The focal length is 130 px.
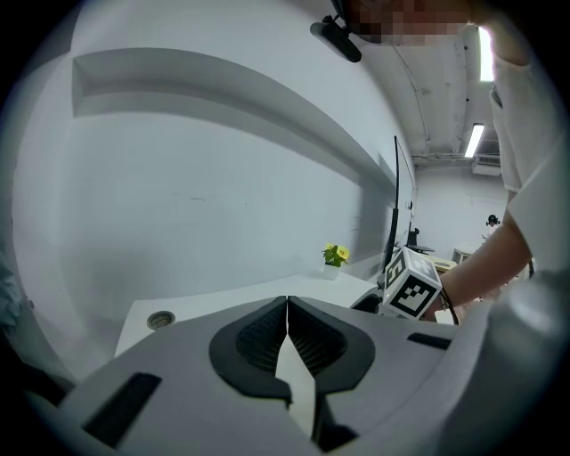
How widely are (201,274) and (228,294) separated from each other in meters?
0.164

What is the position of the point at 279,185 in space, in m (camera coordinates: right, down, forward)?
(-0.025, -0.187, 0.601)

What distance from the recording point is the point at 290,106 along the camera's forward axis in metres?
0.487

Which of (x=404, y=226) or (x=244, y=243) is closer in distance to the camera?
(x=244, y=243)

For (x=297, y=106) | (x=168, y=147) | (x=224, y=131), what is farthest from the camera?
(x=297, y=106)

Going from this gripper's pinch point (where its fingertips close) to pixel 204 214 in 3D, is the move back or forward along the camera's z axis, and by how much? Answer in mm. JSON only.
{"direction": "forward", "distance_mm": 323}

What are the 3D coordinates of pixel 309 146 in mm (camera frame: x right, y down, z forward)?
(140, -451, 685)

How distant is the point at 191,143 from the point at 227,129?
152 mm

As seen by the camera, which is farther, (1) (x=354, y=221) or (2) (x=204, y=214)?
(1) (x=354, y=221)

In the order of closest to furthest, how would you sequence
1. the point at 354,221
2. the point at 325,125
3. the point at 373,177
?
the point at 325,125 → the point at 354,221 → the point at 373,177

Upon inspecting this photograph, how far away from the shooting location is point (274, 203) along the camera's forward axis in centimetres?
59.7

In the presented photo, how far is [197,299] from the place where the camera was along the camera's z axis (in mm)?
305

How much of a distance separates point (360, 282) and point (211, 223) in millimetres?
661

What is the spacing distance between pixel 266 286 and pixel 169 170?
1.721 ft

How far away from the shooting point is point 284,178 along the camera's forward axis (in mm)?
612

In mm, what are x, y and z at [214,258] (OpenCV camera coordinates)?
(-267, 124, 467)

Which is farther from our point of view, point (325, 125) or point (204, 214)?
point (325, 125)

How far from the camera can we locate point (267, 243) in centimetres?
59.6

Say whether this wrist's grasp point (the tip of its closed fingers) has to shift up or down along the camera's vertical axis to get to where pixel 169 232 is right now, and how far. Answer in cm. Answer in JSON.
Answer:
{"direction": "up", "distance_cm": 3.1}

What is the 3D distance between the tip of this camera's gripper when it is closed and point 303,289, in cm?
39.3

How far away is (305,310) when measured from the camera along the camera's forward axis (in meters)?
0.085

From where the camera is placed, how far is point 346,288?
477mm

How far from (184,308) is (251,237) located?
35.0cm

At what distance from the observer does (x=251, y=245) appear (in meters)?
0.552

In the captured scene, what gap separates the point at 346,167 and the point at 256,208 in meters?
0.775

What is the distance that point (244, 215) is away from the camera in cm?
52.1

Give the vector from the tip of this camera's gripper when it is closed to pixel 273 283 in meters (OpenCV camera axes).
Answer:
(-0.049, 0.163, 0.369)
